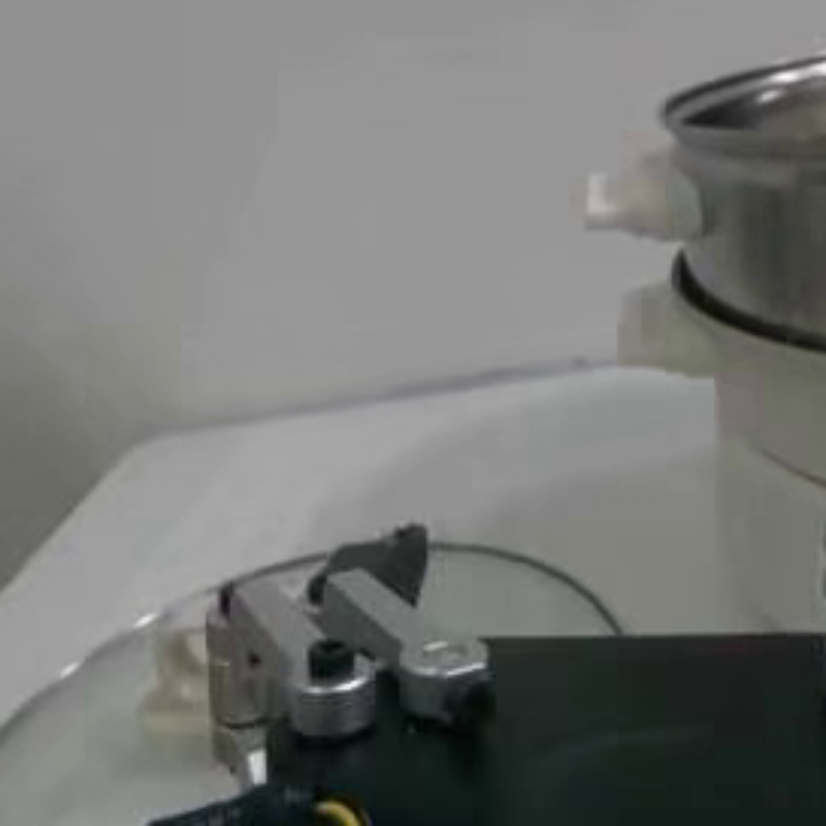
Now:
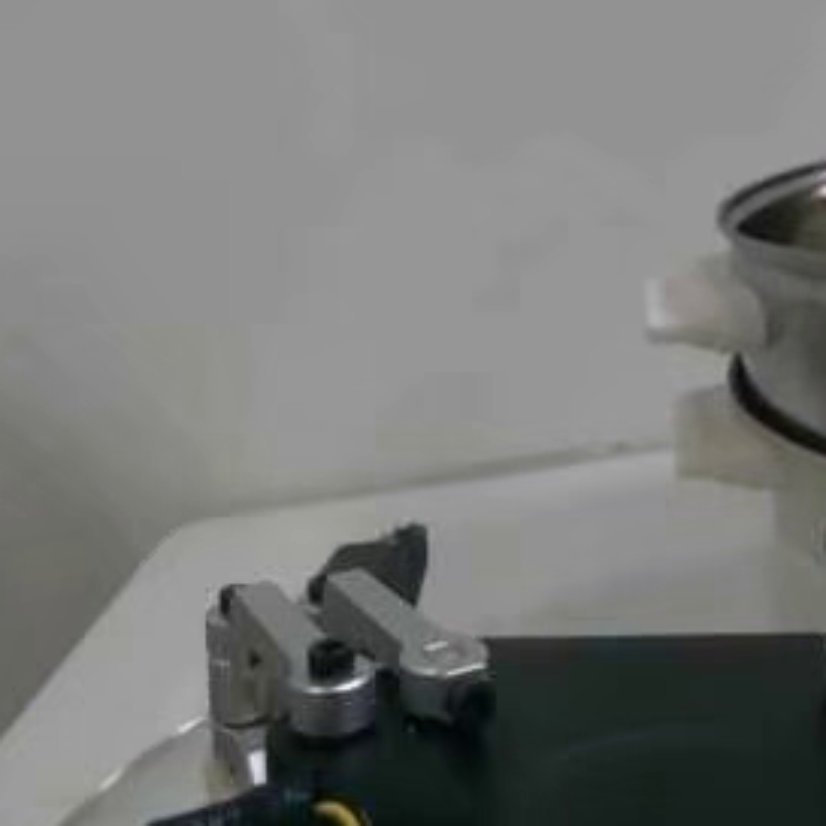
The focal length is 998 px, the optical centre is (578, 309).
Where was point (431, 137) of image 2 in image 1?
[386, 49]
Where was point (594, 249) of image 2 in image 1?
[551, 164]
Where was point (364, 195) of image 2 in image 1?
[319, 107]
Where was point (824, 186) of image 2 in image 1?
[768, 91]
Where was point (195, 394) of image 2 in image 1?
[151, 310]
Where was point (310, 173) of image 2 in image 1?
[263, 85]
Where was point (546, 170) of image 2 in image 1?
[502, 83]
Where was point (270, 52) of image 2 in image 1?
out of view
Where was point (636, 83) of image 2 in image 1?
out of view
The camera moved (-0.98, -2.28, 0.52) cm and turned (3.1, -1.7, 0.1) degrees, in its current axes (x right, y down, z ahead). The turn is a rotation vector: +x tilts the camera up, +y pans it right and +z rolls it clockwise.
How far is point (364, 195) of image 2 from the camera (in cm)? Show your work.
In image 1: (319, 107)
Lens distortion: small
Corrected for the turn = (319, 107) rotated by (-3.1, 1.7, -0.1) degrees = (352, 164)
Parallax in y = 164 - 195 = -31 px
Pixels from centre = 164 - 309 = -145 px
Depth = (focal length * move down - pixels from centre * move ahead) / parallax = (998 * (-2.28) - (-145) * 0.52) / (-31) = (-2275.44 - (-75.4)) / (-31) = -2200.04 / (-31) = 71.0 cm
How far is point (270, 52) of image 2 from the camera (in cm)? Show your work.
In image 1: out of view, so can't triangulate
Depth ≈ 67.2 cm
